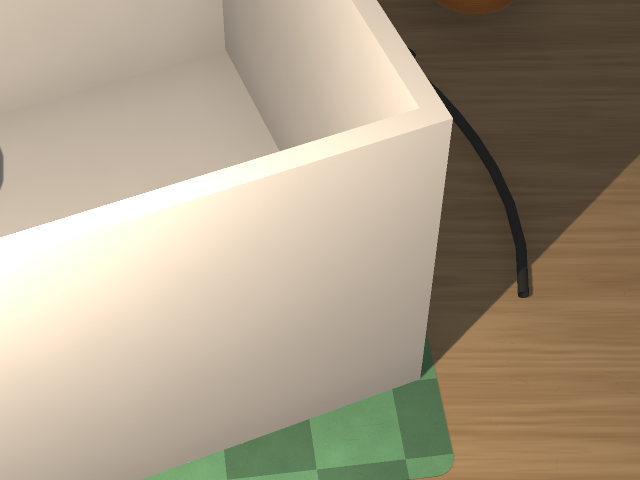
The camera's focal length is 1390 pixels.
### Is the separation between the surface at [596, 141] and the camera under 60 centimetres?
No.

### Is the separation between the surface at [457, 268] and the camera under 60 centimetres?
No.

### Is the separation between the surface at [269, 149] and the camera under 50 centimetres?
No.

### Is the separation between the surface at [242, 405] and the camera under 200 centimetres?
Yes.

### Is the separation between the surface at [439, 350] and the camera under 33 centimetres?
No.

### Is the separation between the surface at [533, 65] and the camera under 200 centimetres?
Yes.

